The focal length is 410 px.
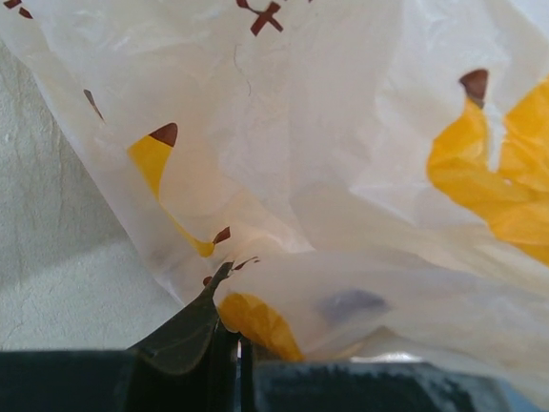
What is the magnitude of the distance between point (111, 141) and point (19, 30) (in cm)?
4.3

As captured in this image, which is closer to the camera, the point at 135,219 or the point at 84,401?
the point at 84,401

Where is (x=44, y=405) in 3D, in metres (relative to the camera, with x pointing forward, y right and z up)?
(0.031, -0.018, -0.015)

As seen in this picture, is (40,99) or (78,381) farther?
(40,99)

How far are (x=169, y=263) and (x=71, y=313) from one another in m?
0.04

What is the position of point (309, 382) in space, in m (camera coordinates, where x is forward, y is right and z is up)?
(0.033, 0.003, -0.014)

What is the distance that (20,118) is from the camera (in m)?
0.13

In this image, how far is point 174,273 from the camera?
0.18m

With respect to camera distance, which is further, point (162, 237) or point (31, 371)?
point (162, 237)

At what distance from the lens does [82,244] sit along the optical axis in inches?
6.32

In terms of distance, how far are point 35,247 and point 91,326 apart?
45 mm

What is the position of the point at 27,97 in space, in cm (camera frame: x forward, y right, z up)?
(13.2, -8.2, 3.6)

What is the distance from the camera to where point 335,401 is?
32mm

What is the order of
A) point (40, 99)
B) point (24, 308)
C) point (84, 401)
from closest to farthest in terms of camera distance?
point (84, 401)
point (40, 99)
point (24, 308)

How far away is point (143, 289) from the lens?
0.18 meters

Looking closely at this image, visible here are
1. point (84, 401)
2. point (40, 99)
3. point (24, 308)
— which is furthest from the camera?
point (24, 308)

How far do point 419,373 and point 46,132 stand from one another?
145 millimetres

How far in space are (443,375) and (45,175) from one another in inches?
5.84

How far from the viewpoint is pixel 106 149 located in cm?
14.6

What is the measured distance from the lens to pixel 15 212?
143 mm

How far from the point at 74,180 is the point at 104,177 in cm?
1.1

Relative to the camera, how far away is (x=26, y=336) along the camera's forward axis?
161 mm

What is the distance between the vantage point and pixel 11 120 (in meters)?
0.13
